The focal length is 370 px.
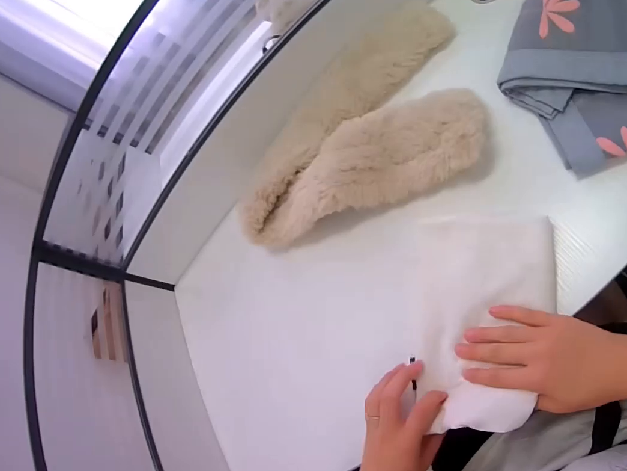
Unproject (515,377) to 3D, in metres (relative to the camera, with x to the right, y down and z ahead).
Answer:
(0.167, 0.126, 0.267)

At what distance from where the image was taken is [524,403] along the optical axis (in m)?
0.25

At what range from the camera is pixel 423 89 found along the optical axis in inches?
17.63

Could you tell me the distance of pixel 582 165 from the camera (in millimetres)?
291

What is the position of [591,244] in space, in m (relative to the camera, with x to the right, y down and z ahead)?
(0.262, 0.011, 0.280)

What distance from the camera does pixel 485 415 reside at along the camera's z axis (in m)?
0.27

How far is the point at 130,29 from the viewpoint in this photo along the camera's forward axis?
0.39 m

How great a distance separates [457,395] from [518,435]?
0.473ft

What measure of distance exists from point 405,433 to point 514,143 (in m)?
0.33

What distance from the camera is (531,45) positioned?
1.065ft

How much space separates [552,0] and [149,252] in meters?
0.95

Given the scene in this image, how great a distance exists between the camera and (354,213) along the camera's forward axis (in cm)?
47.1

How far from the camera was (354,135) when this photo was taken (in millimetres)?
460

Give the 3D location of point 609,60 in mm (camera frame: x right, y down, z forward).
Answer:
(297, -187, 260)

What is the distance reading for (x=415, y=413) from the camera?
32.1cm
